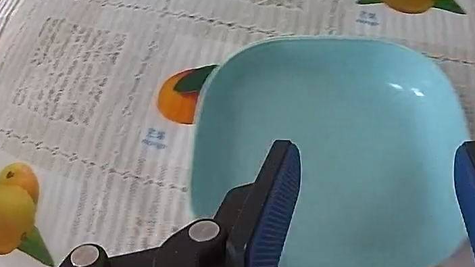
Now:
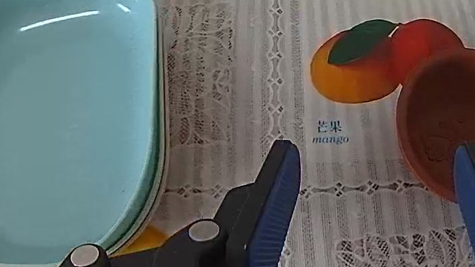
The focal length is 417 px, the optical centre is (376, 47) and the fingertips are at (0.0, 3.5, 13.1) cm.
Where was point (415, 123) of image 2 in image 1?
out of view
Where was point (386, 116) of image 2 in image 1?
out of view
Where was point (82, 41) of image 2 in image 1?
[374, 108]
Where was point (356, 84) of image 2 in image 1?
out of view
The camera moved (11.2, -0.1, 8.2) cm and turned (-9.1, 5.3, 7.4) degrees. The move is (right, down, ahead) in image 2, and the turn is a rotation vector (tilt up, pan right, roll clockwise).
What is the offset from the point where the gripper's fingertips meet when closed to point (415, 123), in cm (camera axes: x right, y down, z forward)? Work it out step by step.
Same point in image 1: out of view, so can't triangulate
Depth by eye ≈ 16.9 cm
Right of the camera = (x − centre x) × depth ÷ focal length = (415 − 376) × 16.9 ÷ 417 = 1.6 cm
Down from the camera = (y − centre y) × depth ÷ focal length = (123 − 47) × 16.9 ÷ 417 = 3.1 cm
Offset = (right, down, depth) − fingertips = (1.6, 3.1, 16.9) − (0.0, 3.5, 13.1) = (1.6, -0.4, 3.8) cm
Would closing now pinch that exact spot? no
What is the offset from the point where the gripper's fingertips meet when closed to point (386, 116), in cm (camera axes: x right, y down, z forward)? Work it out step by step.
Same point in image 1: out of view, so can't triangulate
Depth by eye ≈ 19.5 cm
Right of the camera = (x − centre x) × depth ÷ focal length = (386 − 376) × 19.5 ÷ 417 = 0.5 cm
Down from the camera = (y − centre y) × depth ÷ focal length = (116 − 47) × 19.5 ÷ 417 = 3.2 cm
Offset = (right, down, depth) − fingertips = (0.5, 3.2, 19.5) − (0.0, 3.5, 13.1) = (0.5, -0.3, 6.4) cm
Would closing now pinch that exact spot? no
